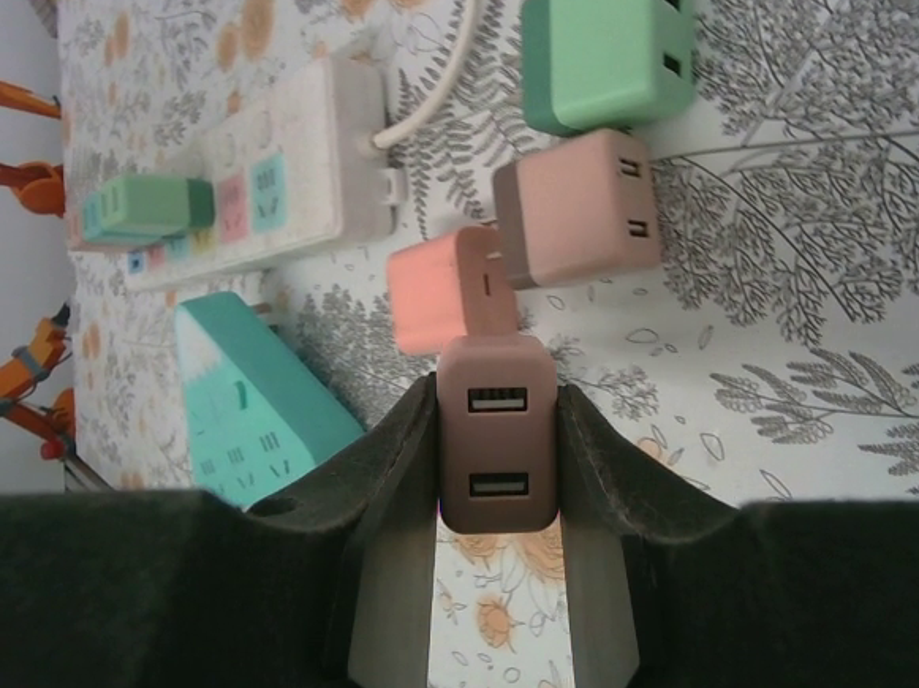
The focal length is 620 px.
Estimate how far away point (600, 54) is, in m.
0.169
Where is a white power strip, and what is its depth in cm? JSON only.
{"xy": [304, 187], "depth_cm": 27.3}
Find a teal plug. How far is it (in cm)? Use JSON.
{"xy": [606, 37], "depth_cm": 16.7}
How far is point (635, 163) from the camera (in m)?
0.182
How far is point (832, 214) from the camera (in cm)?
15.6
